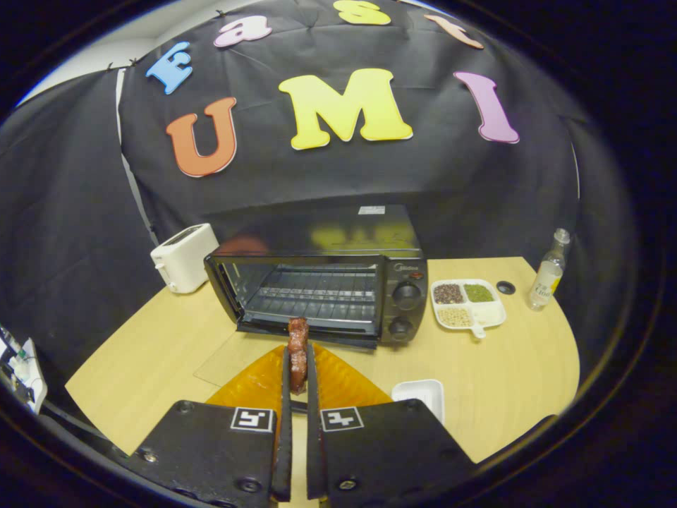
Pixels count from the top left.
Could you estimate how far the small white dish at pixel (419, 394) is from the camera? (Unit: mm)
about 229 millimetres
Distance of the white toaster at pixel (184, 257) from the lens? (Unit: mm)
about 529 millimetres
If I'm looking through this camera, how far away is the pale wooden desk at pixel (153, 360)? (Unit: mm)
about 307 millimetres
Estimate the distance between the camera and point (383, 286). (Unit: mm)
about 296 millimetres
I'd like the distance from the camera to point (187, 380). (Unit: mm)
about 275 millimetres
Say the depth of the black toaster oven at pixel (329, 289). (Unit: mm)
about 463 millimetres
